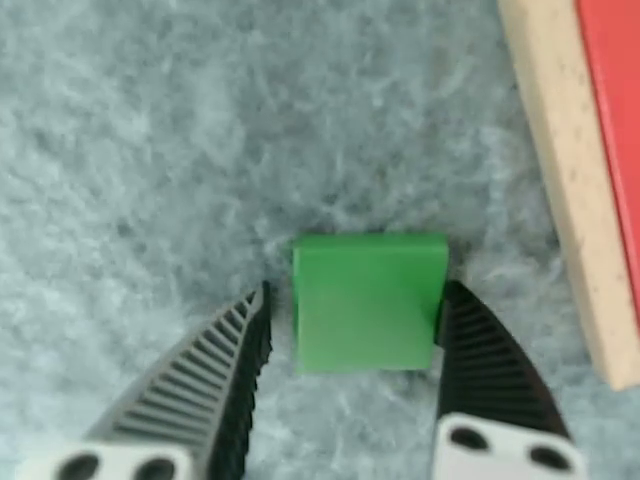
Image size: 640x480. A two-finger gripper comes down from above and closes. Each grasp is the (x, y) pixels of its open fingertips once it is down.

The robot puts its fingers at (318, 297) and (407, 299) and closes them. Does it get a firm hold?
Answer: No

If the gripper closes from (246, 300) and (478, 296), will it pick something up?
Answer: Yes

